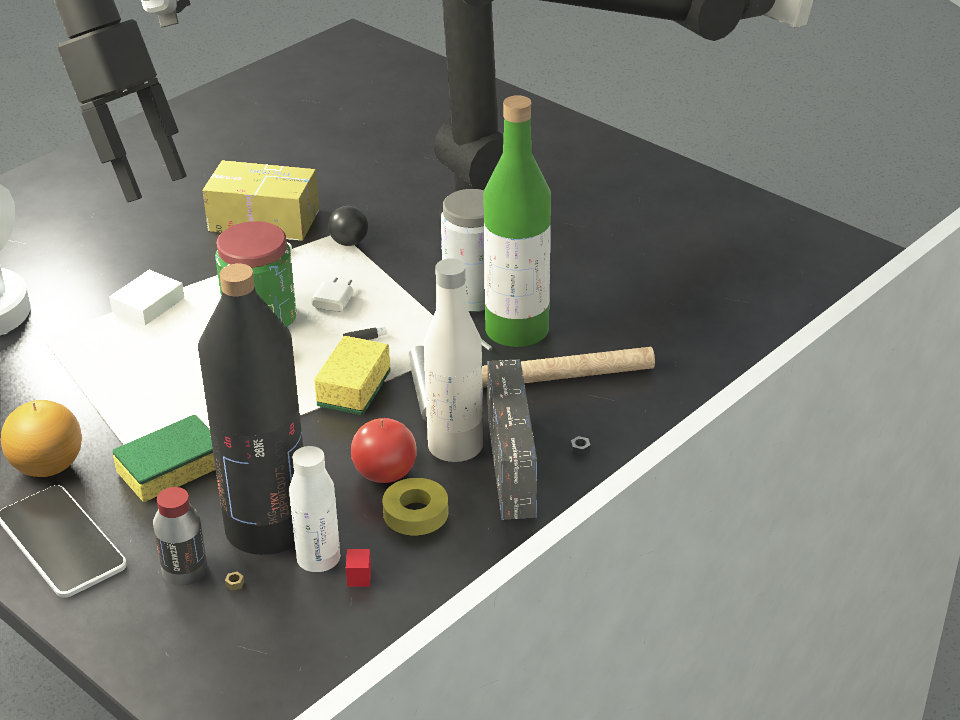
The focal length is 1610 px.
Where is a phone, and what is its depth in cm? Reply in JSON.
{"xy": [61, 541], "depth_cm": 162.0}
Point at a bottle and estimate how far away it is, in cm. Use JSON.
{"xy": [179, 538], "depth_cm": 154.3}
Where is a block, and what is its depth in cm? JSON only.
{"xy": [358, 567], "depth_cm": 156.1}
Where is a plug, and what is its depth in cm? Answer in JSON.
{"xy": [367, 333], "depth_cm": 189.1}
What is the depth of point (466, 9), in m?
1.866
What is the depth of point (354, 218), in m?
2.031
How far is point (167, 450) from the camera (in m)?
1.694
